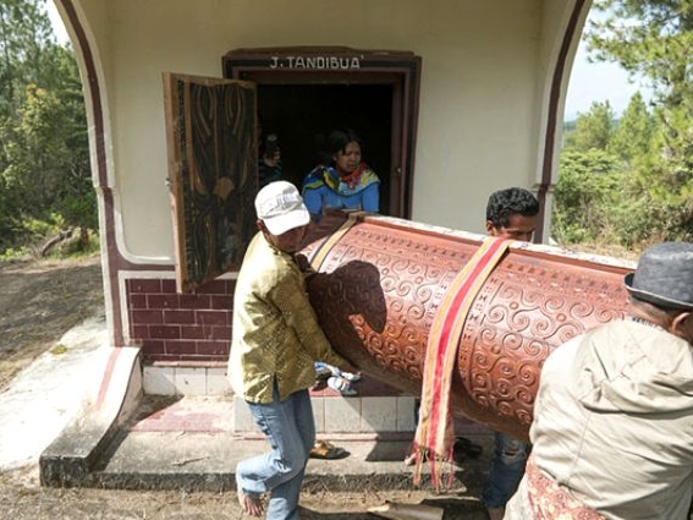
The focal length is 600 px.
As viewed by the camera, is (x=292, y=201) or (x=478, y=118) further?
(x=478, y=118)

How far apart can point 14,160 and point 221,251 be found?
500 inches

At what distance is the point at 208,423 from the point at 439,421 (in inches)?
82.3

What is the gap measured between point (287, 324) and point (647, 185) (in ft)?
28.5

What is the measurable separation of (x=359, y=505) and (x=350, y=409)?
56 centimetres

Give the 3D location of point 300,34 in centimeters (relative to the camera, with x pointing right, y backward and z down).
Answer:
(-27, -350, -132)

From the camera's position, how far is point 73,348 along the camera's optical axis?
508 cm

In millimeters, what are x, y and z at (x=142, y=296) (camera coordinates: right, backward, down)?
(-1296, -3775, 233)

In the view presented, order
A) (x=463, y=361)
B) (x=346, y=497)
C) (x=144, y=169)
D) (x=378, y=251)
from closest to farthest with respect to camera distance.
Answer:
(x=463, y=361) < (x=378, y=251) < (x=346, y=497) < (x=144, y=169)

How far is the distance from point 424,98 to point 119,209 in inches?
78.2

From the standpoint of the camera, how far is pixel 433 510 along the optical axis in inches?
116

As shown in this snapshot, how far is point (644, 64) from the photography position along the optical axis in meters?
10.5

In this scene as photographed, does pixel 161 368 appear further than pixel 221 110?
Yes

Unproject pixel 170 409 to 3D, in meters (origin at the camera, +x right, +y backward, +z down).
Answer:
(-1.11, -3.74, 0.94)

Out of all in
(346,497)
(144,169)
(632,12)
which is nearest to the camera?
(346,497)

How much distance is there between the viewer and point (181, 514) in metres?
2.94

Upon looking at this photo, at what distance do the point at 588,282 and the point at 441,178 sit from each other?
2.08m

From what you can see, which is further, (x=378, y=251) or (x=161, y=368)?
(x=161, y=368)

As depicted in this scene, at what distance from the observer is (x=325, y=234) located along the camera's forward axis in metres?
2.35

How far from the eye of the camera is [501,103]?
3.60 metres

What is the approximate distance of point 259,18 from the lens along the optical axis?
3474 mm

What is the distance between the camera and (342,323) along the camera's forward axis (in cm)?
210

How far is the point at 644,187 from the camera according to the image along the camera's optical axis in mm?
9540
